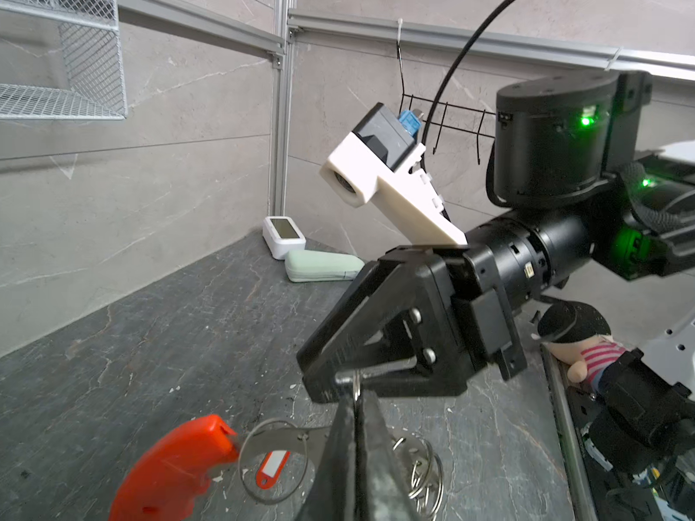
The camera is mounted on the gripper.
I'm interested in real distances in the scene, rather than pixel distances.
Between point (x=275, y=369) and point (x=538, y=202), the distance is 39.4 cm.
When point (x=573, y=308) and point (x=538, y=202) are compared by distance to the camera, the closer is point (x=538, y=202).
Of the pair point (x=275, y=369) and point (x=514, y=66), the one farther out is point (x=514, y=66).
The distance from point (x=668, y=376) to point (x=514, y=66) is 50.2 cm.
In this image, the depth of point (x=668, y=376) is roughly 31.0 cm.
